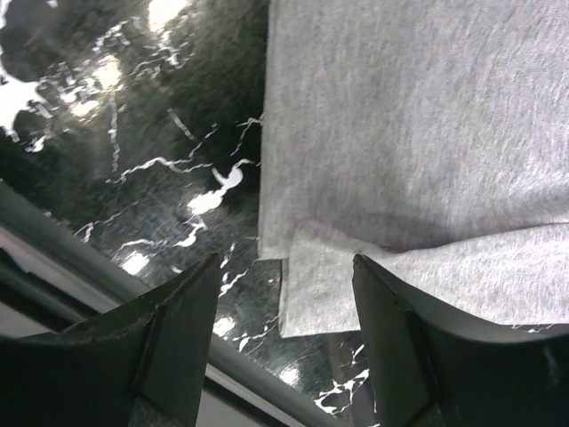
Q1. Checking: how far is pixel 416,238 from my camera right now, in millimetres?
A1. about 183 millimetres

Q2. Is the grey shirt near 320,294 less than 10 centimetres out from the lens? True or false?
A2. false

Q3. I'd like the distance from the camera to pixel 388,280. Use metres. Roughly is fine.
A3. about 0.11 metres

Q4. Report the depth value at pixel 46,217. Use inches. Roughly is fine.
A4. about 7 inches

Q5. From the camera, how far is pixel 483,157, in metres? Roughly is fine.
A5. about 0.16 metres

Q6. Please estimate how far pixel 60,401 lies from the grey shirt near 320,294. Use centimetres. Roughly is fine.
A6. about 14 centimetres

